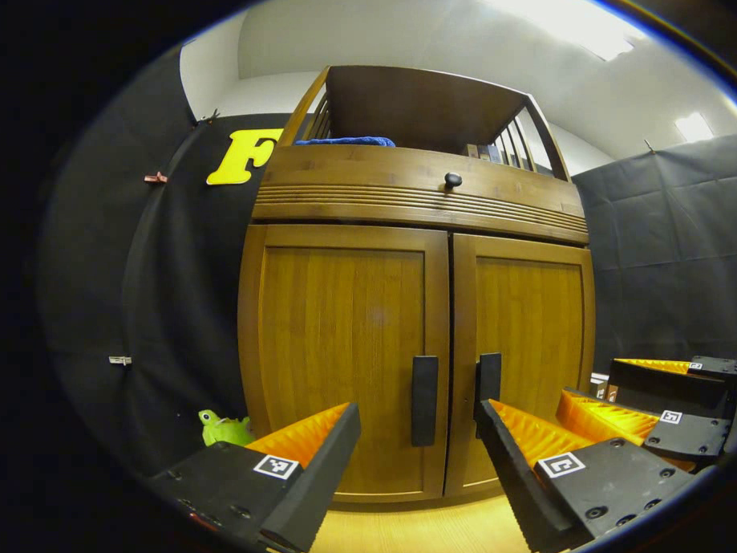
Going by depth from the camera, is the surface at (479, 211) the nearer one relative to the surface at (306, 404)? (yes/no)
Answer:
No.
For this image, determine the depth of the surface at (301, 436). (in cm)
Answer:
The surface at (301, 436) sits about 10.0 centimetres away.
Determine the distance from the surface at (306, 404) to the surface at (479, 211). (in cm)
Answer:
That's roughly 40.3 centimetres.
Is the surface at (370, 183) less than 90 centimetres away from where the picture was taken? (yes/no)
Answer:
Yes.
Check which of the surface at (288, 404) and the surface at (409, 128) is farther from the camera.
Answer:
I'd go with the surface at (409, 128).
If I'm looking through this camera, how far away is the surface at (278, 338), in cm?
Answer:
31.7 centimetres, roughly.
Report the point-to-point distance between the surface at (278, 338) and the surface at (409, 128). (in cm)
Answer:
About 85.0 centimetres.
